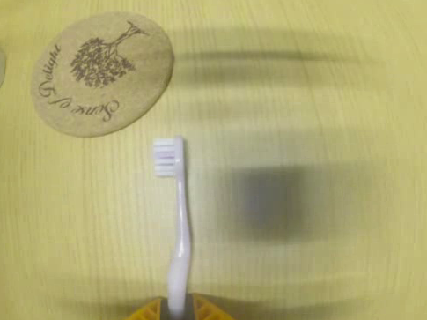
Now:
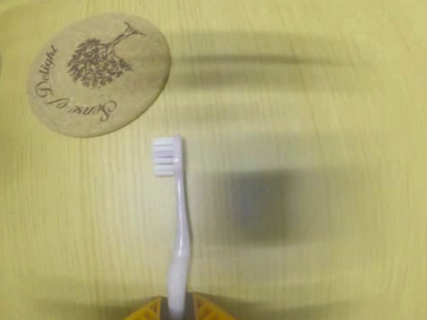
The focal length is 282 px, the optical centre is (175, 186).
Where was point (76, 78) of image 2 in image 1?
[79, 77]
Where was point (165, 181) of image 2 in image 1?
[166, 181]
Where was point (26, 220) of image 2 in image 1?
[30, 219]
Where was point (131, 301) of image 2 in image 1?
[132, 300]
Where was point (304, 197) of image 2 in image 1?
[307, 197]
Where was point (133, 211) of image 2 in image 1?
[135, 209]
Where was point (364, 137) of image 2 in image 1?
[368, 136]
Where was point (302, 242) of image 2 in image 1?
[305, 243]
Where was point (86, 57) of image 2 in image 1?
[89, 57]
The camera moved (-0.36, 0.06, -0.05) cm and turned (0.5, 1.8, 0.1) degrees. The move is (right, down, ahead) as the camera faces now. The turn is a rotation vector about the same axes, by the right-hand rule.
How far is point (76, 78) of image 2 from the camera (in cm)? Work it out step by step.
Match in image 1: (79, 77)
Lens distortion: too large to triangulate
Depth ≈ 15.7 cm
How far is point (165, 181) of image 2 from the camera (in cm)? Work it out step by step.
Match in image 1: (166, 181)
Lens distortion: small
Corrected for the turn = (166, 181) rotated by (-0.5, -1.8, -0.1) degrees = (157, 183)
Shift in x = 157 - 165 = -8 px, too small to triangulate
Depth ≈ 15.0 cm
